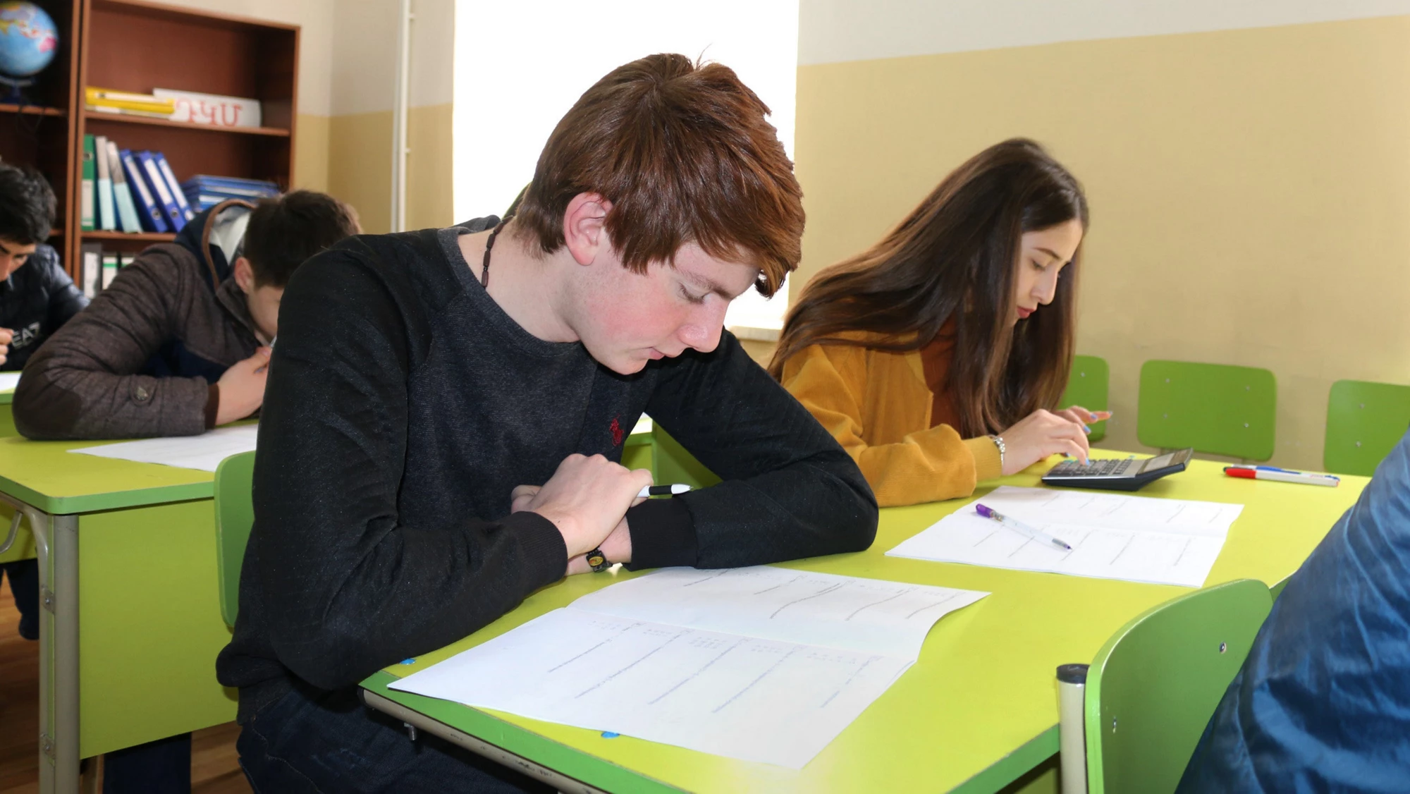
(1) Is the calculator at (1117, 471) in excess of 1 metre from the lens? (yes/no)
Solution: Yes.
(2) Estimate how far the boy's dark gray sweater at (452, 458) lies from the open notebook on desk at (708, 658) in the physical scene. Report lengths in m.
Solution: 0.35
(3) What's the camera's distance to the spot at (169, 568)? Report lengths in m.
Solution: 1.75
(4) What is the depth value of the red pen at (1280, 474)? Report lengths in m.
Solution: 1.85
(5) How far off is the red pen at (1280, 474) from the spot at (1024, 368)? Report lengths in m.
Solution: 0.38
(6) How far do you reckon the calculator at (1117, 471) is from the purple pen at (1019, 526)? Report lengths in m.
Solution: 0.32
(7) distance camera the boy's dark gray sweater at (452, 458)
Report lengths in m.
Solution: 1.35
